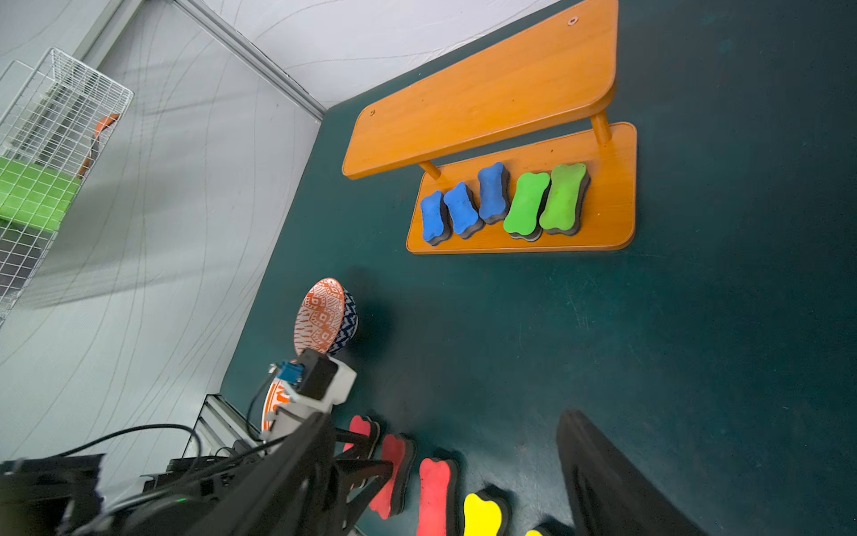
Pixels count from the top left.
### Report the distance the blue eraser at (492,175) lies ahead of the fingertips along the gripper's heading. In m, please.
0.321

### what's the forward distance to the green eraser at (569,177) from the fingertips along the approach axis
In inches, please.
10.3

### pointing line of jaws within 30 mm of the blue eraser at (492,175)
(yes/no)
no

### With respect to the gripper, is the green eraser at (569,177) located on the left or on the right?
right

